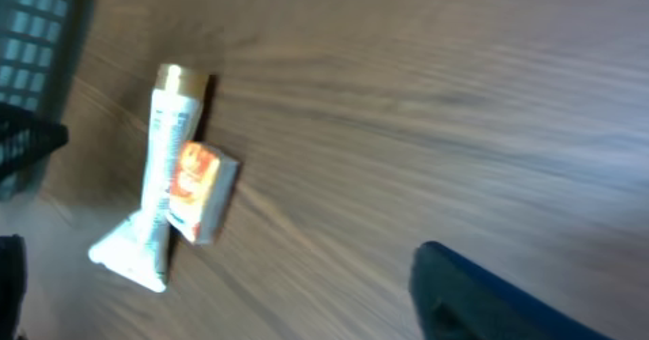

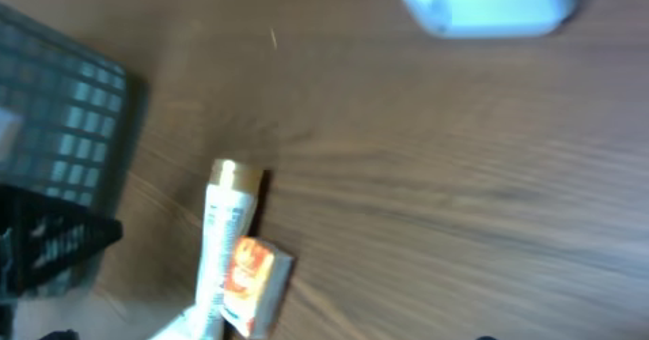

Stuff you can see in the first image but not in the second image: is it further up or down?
down

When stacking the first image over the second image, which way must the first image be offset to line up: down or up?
down

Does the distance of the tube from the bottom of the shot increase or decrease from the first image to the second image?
decrease

